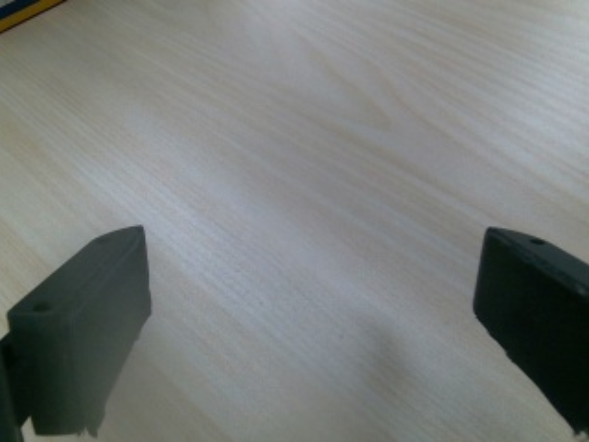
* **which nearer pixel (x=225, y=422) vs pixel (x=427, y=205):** Pixel (x=225, y=422)
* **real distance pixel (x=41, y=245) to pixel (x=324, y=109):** 13 cm
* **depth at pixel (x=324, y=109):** 18 cm
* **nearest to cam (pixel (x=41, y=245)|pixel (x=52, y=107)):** Pixel (x=41, y=245)
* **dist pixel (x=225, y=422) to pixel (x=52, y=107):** 15 cm
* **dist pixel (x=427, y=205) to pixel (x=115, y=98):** 14 cm
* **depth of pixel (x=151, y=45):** 19 cm
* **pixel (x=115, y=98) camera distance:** 17 cm
